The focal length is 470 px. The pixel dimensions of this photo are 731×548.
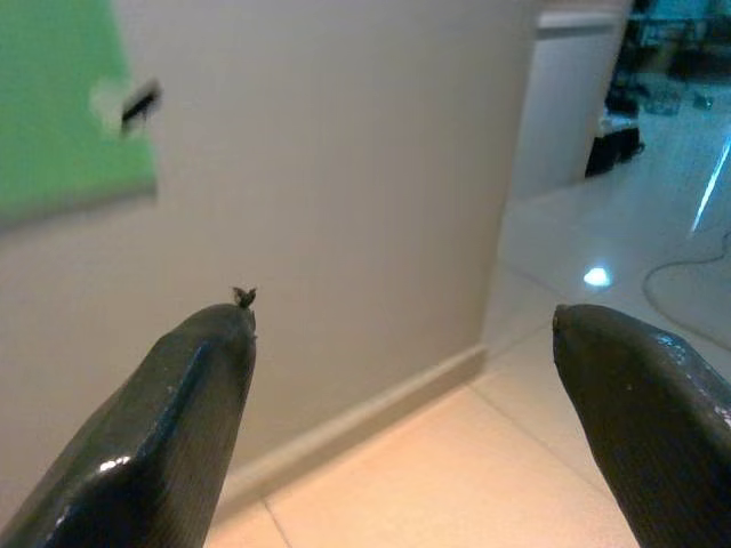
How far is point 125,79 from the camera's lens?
45.1 cm

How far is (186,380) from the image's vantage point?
0.222 feet

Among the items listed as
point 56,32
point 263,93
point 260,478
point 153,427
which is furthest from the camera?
point 260,478

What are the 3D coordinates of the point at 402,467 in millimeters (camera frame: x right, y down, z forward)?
(67, 375, 899)

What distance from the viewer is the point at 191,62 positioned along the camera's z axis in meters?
0.480

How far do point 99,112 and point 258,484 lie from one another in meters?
0.654

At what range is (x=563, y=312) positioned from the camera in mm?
100

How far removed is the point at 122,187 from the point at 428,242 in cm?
51.3

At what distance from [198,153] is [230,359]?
0.504 metres

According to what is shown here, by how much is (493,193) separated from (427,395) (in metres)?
0.446

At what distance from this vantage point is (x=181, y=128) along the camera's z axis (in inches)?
19.78

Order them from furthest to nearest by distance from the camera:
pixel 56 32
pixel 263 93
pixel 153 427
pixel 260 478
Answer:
pixel 260 478, pixel 263 93, pixel 56 32, pixel 153 427

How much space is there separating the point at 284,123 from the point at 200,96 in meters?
0.109

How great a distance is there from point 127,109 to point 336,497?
719 mm

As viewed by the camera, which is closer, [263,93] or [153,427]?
[153,427]

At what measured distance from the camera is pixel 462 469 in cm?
89.3

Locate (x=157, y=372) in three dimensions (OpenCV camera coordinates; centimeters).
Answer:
(-3.2, 1.5, 7.0)

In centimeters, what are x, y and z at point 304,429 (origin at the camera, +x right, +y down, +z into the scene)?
(-11.8, 28.9, 85.9)

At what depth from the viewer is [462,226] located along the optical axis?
88.0cm

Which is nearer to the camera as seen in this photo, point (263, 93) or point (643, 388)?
point (643, 388)

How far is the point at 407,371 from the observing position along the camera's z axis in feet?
3.164

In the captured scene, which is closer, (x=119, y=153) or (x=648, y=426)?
(x=648, y=426)

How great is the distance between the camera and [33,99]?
41.7cm
